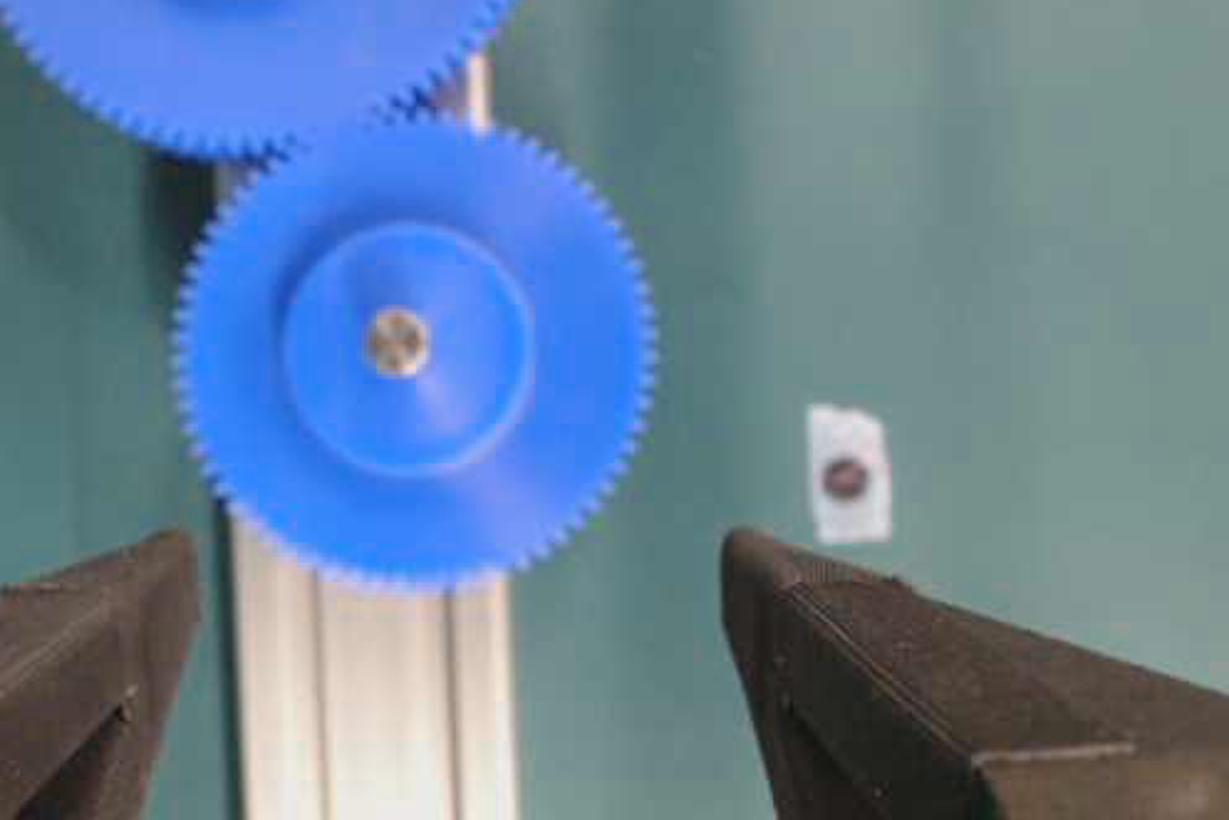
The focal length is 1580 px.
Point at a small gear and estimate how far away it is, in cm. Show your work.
Position in the image: (417, 330)
Edge pixels: (183, 310), (648, 396)
Span in pixels = √((648 − 183)² + (396 − 310)²) = 473 px
Real span ≈ 10.0 cm
Depth = focal length × real span / span in pixels = 1580 × 10.0 / 473 = 33.4 cm
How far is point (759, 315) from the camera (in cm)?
38.2
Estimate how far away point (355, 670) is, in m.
0.368
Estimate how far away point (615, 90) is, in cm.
38.2
